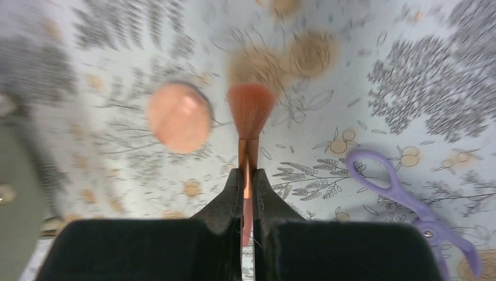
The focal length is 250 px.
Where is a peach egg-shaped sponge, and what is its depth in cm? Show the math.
Location: (179, 119)
Opposite edges: (156, 90), (202, 143)
Size in pixels = √((202 − 156)² + (143 − 90)²) = 70 px
Actual size ≈ 5.8 cm
Distance = focal length × actual size ÷ size in pixels = 250 × 5.8 ÷ 70 = 20.7 cm
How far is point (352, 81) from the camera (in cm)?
16.8
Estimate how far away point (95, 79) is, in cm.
22.9
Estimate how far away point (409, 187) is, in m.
0.179
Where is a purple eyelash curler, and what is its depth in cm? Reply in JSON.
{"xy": [436, 232], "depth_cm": 17.7}
